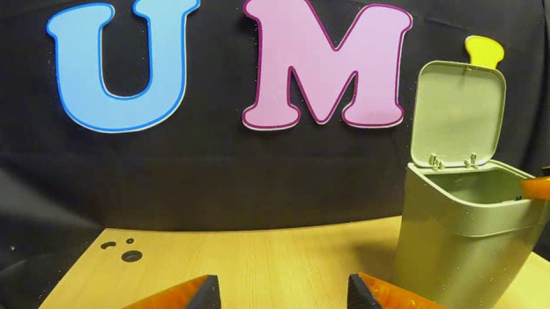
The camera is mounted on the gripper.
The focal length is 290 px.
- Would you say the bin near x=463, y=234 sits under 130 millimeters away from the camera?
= no
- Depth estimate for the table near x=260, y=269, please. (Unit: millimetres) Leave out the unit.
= 562
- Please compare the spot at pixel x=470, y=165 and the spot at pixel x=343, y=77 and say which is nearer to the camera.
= spot at pixel x=470, y=165
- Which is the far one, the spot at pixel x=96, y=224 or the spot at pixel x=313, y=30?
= spot at pixel x=96, y=224
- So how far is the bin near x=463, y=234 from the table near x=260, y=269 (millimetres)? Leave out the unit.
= 425
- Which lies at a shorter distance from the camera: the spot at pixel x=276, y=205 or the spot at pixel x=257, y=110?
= spot at pixel x=257, y=110
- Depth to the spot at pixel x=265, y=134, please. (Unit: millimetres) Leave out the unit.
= 562
